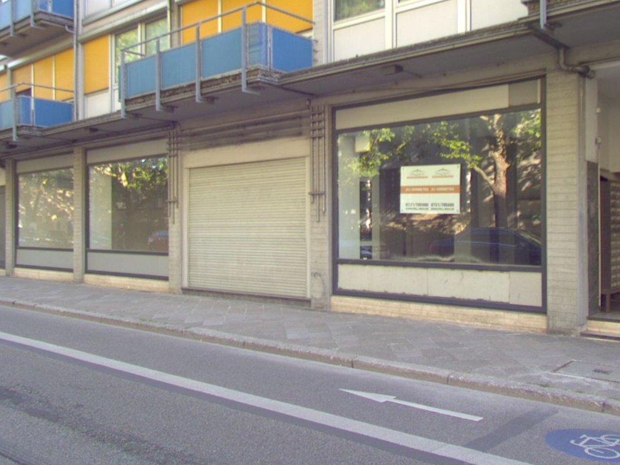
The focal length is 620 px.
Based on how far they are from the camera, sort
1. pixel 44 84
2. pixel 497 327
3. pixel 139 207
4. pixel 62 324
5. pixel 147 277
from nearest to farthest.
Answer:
1. pixel 497 327
2. pixel 62 324
3. pixel 147 277
4. pixel 44 84
5. pixel 139 207

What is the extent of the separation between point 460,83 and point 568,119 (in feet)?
5.36

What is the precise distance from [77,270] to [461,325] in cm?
1053

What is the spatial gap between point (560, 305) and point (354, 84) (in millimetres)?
4361

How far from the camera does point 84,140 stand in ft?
50.6

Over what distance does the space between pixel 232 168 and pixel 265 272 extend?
2120 millimetres

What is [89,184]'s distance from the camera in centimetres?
1572

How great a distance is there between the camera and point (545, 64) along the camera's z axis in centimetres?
804

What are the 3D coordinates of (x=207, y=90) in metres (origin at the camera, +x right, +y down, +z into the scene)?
(-1.70, -2.29, 10.26)

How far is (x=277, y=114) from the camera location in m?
11.1

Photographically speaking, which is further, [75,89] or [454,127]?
[75,89]

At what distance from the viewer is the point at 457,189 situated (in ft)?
29.5

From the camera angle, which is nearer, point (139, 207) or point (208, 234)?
point (208, 234)

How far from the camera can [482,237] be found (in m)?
14.8

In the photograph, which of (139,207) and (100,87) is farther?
(139,207)

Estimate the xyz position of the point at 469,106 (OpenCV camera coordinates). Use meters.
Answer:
(2.25, -1.74, 8.84)

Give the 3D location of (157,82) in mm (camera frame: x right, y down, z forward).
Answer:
(-2722, -2600, 11027)

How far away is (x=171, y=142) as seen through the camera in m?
13.1

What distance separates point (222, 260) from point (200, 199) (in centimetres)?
134

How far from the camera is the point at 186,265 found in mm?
12969

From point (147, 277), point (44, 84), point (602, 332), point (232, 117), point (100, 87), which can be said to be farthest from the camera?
point (44, 84)

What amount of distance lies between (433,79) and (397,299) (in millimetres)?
3236

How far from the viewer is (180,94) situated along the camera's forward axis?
1081cm
